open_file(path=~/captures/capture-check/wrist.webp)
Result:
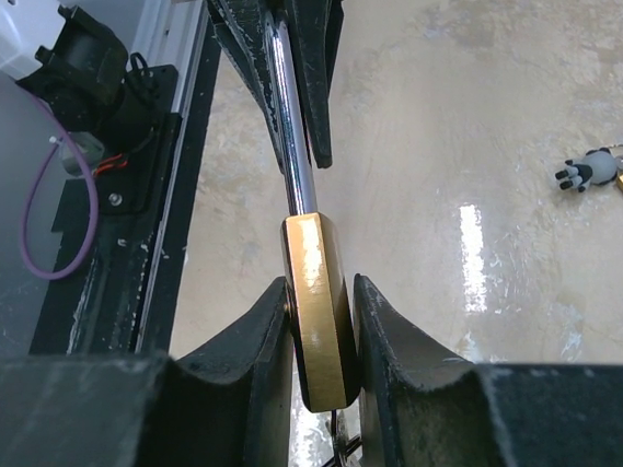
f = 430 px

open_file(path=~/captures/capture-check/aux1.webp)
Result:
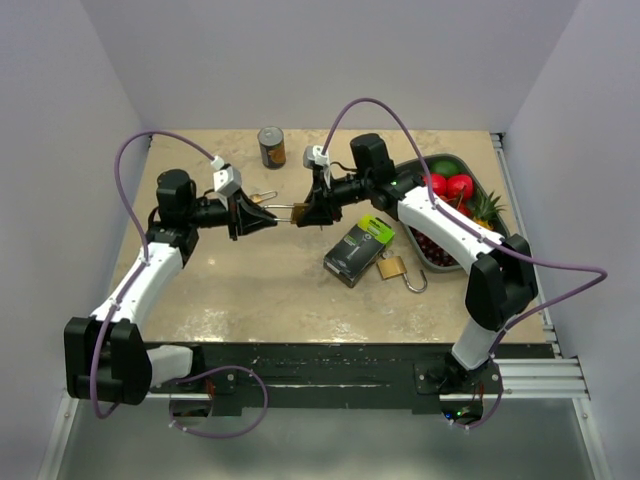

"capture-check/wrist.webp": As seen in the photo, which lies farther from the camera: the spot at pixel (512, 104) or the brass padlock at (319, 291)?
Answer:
the spot at pixel (512, 104)
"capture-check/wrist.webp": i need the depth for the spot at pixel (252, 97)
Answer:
around 495 millimetres
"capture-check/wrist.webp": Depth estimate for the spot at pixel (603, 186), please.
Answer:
around 355 millimetres
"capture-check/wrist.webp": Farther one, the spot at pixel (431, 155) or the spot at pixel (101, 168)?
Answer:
the spot at pixel (101, 168)
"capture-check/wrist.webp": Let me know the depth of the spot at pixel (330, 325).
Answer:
around 103 millimetres
